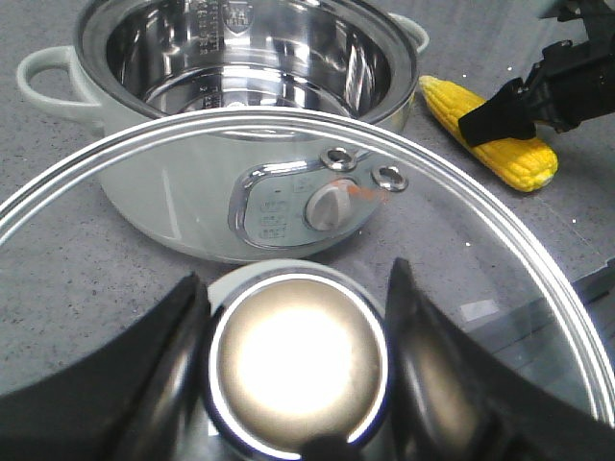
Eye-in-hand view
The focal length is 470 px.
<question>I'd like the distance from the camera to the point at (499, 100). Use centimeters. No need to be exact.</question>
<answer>44 centimeters</answer>
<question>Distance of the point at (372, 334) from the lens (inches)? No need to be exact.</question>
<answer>4 inches</answer>
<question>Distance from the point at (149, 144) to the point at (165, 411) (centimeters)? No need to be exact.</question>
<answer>11 centimeters</answer>
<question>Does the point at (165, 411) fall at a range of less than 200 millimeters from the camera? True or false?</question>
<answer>True</answer>
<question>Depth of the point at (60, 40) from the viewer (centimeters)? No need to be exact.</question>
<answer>56 centimeters</answer>
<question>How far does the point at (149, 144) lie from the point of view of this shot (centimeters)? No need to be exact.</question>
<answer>17 centimeters</answer>
